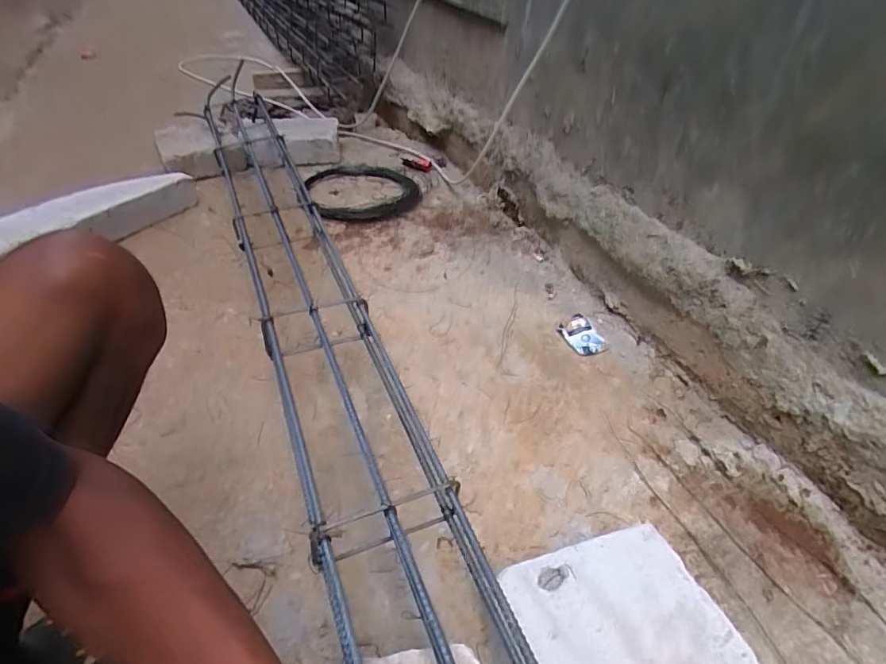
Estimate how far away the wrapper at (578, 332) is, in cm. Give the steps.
Edges: (571, 317), (599, 353)
Physical span ≈ 8.3 cm
Span in the image = sqrt((599 - 571)^2 + (353 - 317)^2) = 46 px
Focal length ≈ 480 px
Distance from the camera = focal length * physical span / span in the image = 480 * 8.3 / 46 = 86.6 cm
